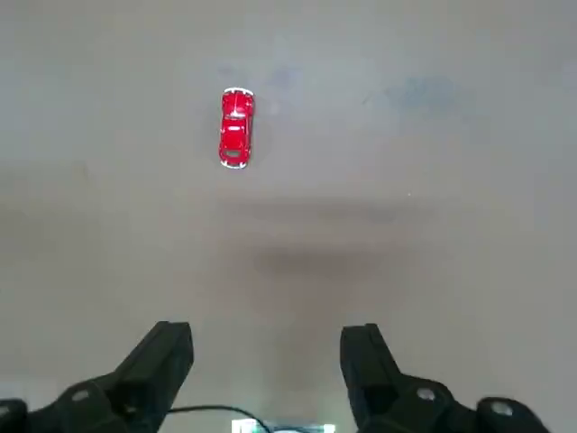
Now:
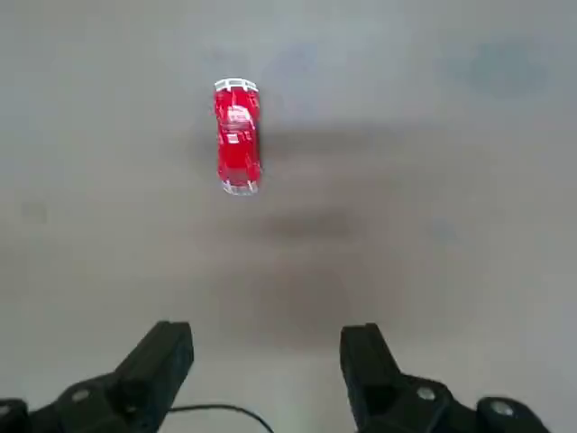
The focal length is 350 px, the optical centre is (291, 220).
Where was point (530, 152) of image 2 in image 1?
[449, 158]
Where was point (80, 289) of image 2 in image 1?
[102, 238]
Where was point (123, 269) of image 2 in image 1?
[138, 224]
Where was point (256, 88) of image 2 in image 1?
[252, 96]
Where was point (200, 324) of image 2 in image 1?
[192, 277]
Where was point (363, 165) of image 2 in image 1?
[326, 158]
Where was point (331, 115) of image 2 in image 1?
[304, 119]
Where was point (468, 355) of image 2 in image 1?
[406, 325]
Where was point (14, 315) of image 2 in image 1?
[47, 256]
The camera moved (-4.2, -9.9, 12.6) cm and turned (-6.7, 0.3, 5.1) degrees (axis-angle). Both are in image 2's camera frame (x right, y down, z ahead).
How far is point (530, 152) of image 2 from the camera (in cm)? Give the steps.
Same point in image 1: (449, 158)
Lens distortion: small
Without the rotation = (449, 158) rotated by (6.7, -0.3, -5.1) degrees = (443, 101)
Shift in x = 443 - 530 = -87 px
Pixels from centre = 443 - 291 = 152 px
Depth = (focal length * move right - pixels from centre * move ahead) / shift = (350 * (-4.2) - 152 * 12.6) / (-87) = (-1470 - 1915.2) / (-87) = -3385.2 / (-87) = 38.9 cm
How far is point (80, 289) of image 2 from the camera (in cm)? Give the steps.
Same point in image 1: (102, 238)
Lens distortion: small
Without the rotation = (102, 238) rotated by (6.7, -0.3, -5.1) degrees = (101, 214)
Shift in y = 214 - 289 = -75 px
Pixels from centre = 214 - 220 = -6 px
Depth = (focal length * move down - pixels from centre * move ahead) / shift = (350 * (-9.9) - (-6) * 12.6) / (-75) = (-3465 - (-75.6)) / (-75) = -3389.4 / (-75) = 45.2 cm
